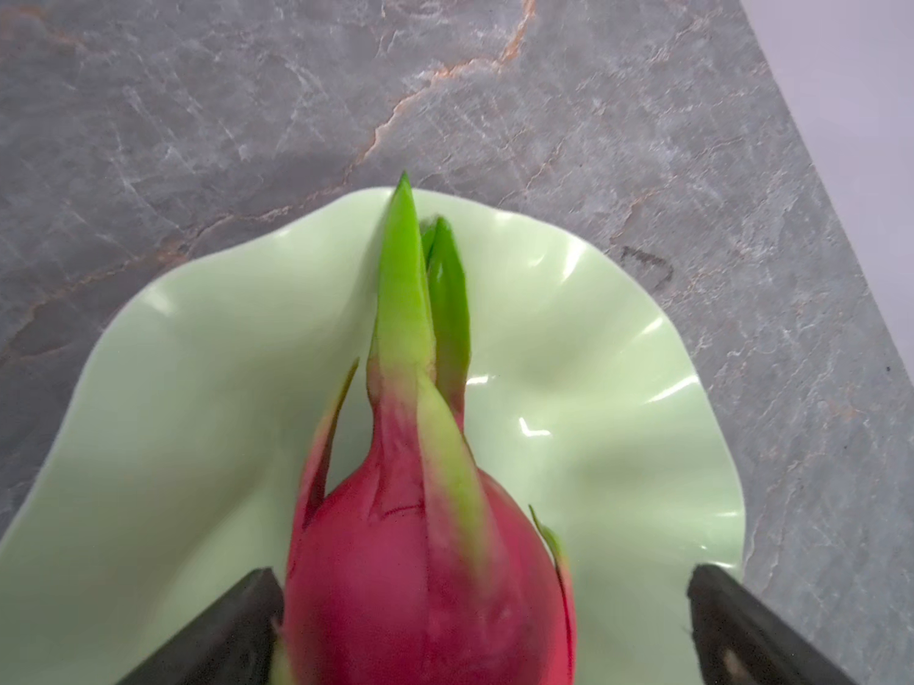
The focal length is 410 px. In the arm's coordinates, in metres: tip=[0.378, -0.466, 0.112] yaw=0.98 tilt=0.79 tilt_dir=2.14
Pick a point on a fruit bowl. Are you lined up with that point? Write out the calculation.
Fruit bowl: pixel (169, 443)
Spot straight below the gripper: (470, 597)
Error right in the image: about -0.073 m
Error up in the image: about 0.033 m
Image right, in the arm's axes = (cos(yaw), sin(yaw)) = (cos(0.98), sin(0.98)) = (0.557, 0.830)
Image up, in the arm's axes = (-sin(yaw), cos(yaw)) = (-0.830, 0.557)
Move = error right * image right + error up * image up = -0.073 * (0.557, 0.830) + 0.033 * (-0.830, 0.557) = (-0.068, -0.042) m
Target = tip + move = (0.378, -0.466) + (-0.068, -0.042) = (0.310, -0.508) m
Distance to move = sqrt((-0.068)^2 + (-0.042)^2) = 0.080 m
Lined up (within 0.02 m)? 0.080 >= 0.02, so no
